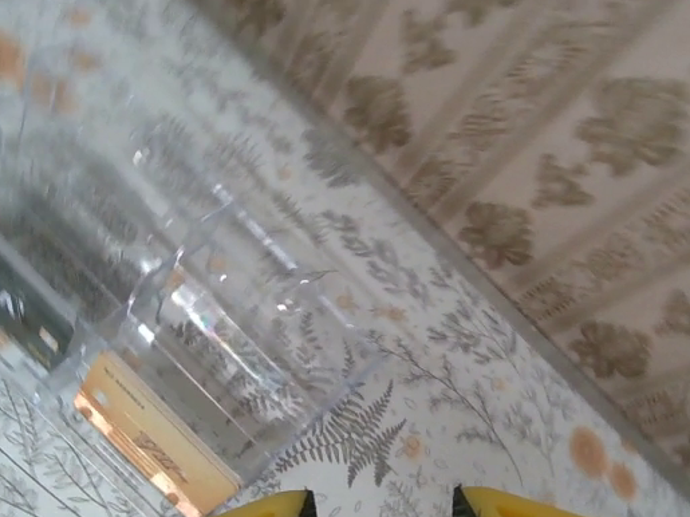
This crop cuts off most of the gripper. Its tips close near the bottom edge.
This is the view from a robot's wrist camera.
Query: From the tips of the fingers, how far is it to the black VIP card (cm)? Answer in a sentence.
Result: Right now, the black VIP card is 22.7 cm from the gripper tips.
